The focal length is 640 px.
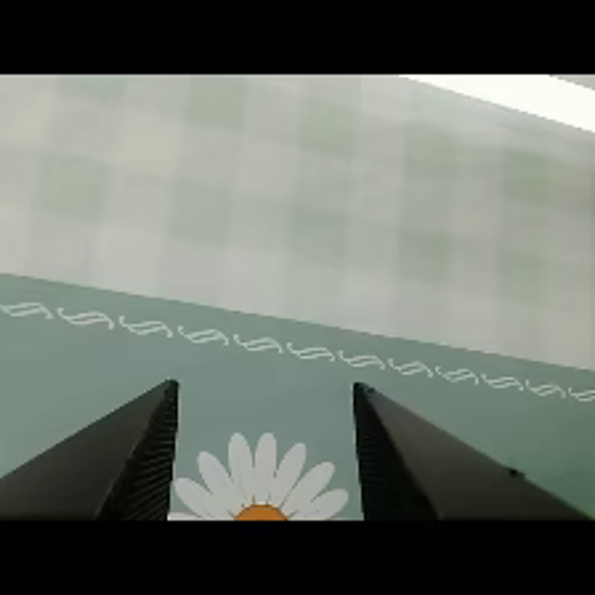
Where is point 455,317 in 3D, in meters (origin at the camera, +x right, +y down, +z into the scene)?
(0.121, 0.007, 0.435)

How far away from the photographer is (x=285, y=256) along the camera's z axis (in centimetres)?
40.8

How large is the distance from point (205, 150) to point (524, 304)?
9.67 inches

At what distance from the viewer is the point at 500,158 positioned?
0.47 metres

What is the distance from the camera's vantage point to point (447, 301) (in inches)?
17.13

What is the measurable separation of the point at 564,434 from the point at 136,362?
0.29 meters

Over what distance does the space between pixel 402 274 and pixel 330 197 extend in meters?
0.07

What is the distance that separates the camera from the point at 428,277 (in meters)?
0.43

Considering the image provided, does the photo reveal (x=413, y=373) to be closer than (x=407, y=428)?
No

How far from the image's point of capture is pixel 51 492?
0.07 meters

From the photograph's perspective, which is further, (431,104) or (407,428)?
(431,104)

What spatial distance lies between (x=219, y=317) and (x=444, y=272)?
6.36 inches

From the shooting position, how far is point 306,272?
41.0cm

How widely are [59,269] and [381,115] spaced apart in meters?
0.24

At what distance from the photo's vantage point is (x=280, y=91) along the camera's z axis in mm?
428

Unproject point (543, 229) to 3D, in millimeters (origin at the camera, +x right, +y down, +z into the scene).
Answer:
(195, -57, 468)

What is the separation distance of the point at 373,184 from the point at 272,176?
0.234 ft

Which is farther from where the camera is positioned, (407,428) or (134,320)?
(134,320)

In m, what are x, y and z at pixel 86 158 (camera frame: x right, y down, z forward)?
(-0.115, -0.090, 0.384)

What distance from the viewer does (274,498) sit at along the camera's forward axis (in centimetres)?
37.5

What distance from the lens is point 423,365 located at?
422mm
